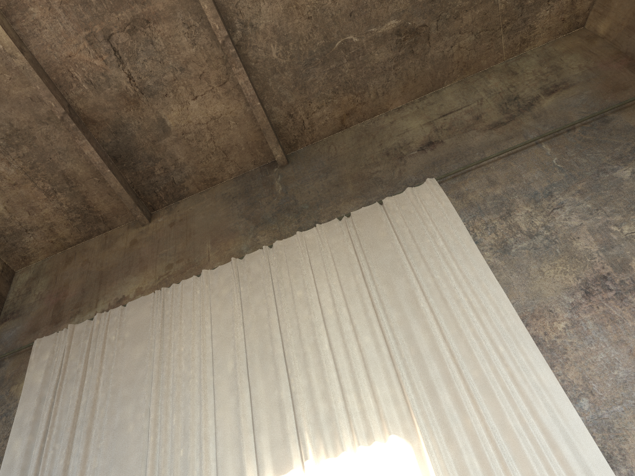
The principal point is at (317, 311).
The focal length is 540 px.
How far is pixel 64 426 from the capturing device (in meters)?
8.29

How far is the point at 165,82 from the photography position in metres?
9.95

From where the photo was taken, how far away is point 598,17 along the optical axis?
33.4 feet

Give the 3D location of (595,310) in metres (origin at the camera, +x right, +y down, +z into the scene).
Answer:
(3.34, -0.02, 6.55)

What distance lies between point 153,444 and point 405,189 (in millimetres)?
5525

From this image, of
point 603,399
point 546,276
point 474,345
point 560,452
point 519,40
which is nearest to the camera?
point 560,452

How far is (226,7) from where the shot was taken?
9.26 m

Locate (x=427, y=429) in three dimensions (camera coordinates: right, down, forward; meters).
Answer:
(1.25, 1.34, 6.17)

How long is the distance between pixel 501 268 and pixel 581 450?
2842 mm

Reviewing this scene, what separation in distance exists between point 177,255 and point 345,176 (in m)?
3.53

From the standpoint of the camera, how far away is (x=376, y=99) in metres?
10.9

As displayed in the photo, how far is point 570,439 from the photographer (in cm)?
554

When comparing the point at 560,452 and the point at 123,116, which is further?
the point at 123,116

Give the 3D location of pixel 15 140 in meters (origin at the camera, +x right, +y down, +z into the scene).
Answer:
(-5.67, -3.22, 10.23)

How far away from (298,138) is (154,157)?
292 cm

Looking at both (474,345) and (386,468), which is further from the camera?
(474,345)

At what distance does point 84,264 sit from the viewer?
37.5 ft

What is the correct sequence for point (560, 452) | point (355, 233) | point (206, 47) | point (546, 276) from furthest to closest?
1. point (206, 47)
2. point (355, 233)
3. point (546, 276)
4. point (560, 452)

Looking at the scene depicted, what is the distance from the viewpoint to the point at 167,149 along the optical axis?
10859 millimetres

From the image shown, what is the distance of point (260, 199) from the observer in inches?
419

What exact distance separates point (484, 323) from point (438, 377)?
3.08ft

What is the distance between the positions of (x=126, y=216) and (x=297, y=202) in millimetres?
4095

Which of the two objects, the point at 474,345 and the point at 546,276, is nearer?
the point at 474,345
